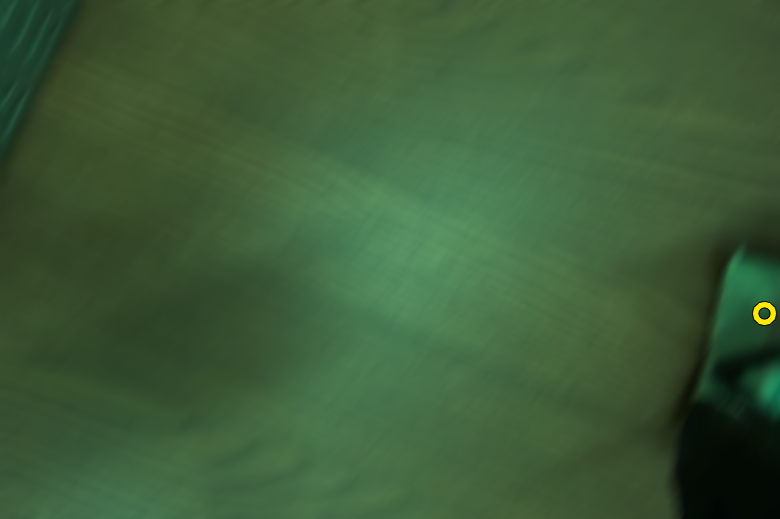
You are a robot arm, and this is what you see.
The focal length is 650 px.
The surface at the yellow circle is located 40 cm from the end effector's fingertips.
